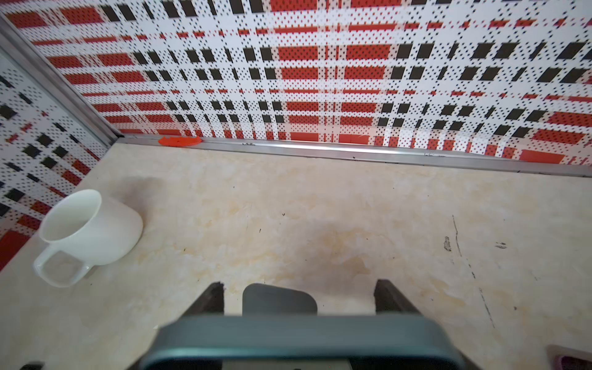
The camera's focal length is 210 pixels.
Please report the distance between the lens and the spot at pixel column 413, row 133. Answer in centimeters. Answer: The depth is 44.9 cm.
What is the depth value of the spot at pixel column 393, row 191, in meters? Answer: Close to 0.382 m.
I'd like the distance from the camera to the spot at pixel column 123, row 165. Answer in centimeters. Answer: Approximately 47.5 cm.
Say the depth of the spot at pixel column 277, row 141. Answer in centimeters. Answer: The depth is 51.4 cm.
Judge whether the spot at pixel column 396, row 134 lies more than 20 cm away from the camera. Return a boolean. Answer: true
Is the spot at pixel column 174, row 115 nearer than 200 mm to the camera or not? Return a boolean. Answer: false
